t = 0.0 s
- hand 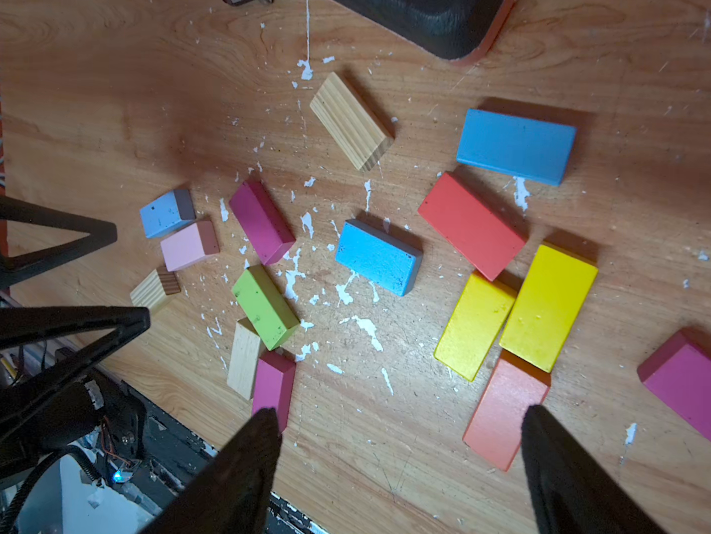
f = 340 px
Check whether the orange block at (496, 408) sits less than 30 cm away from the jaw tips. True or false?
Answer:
True.
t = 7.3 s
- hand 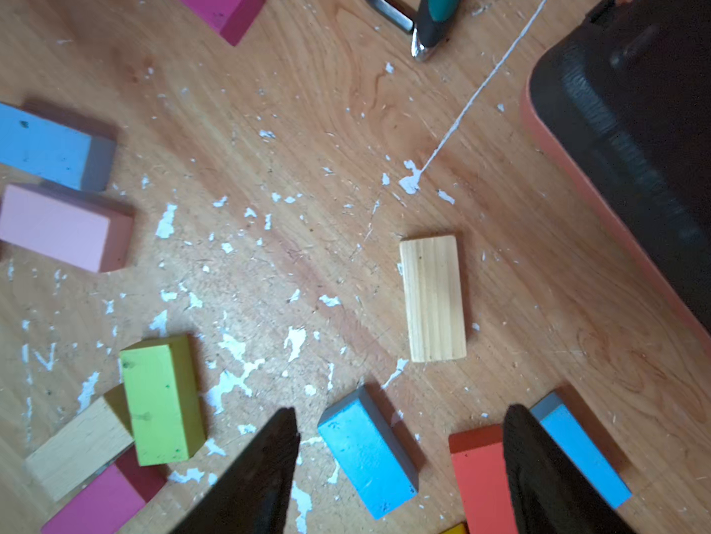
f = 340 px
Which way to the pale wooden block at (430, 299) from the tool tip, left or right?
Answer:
The pale wooden block at (430, 299)? right.
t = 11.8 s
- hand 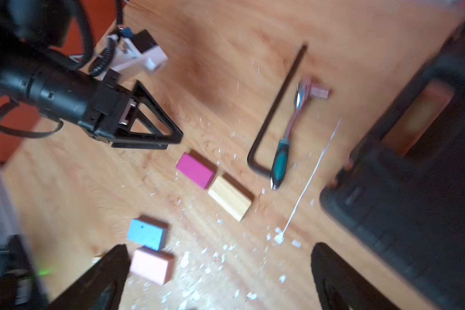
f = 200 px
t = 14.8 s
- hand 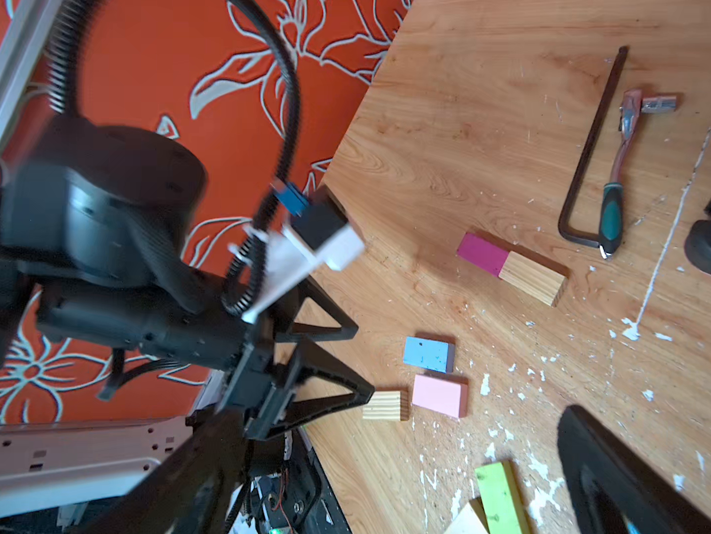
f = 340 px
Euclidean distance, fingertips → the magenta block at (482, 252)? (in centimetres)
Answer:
The magenta block at (482, 252) is 29.4 cm away.
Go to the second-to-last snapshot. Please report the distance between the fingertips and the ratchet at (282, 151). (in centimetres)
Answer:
18.9 cm in a straight line.
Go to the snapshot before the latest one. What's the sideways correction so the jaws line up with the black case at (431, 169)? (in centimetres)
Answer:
It's 19.6 cm right.
